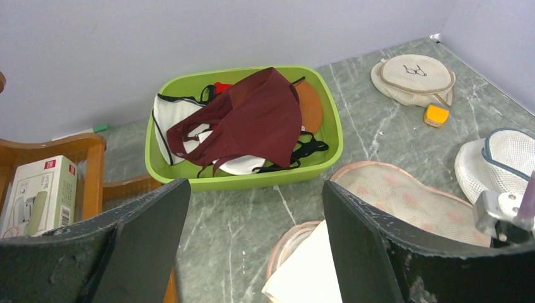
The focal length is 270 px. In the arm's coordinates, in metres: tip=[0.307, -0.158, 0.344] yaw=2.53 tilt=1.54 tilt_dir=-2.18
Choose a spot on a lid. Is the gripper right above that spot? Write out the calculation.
Lid: at (404, 199)
Where the gripper would land: (270, 292)
Offset right in the image: about 0.246 m
Offset up in the image: about 0.161 m
Image right, in the arm's axes = (cos(yaw), sin(yaw)) = (cos(2.53), sin(2.53)) = (-0.819, 0.574)
Image up, in the arm's axes = (-sin(yaw), cos(yaw)) = (-0.574, -0.819)
Move = offset right * image right + offset up * image up = 0.246 * (-0.819, 0.574) + 0.161 * (-0.574, -0.819) = (-0.294, 0.009) m
New position = tip + move = (0.307, -0.158) + (-0.294, 0.009) = (0.013, -0.149) m
Length of the move = sqrt((-0.294)^2 + 0.009^2) = 0.294 m
Lined up (within 0.02 m)? 0.294 >= 0.02, so no
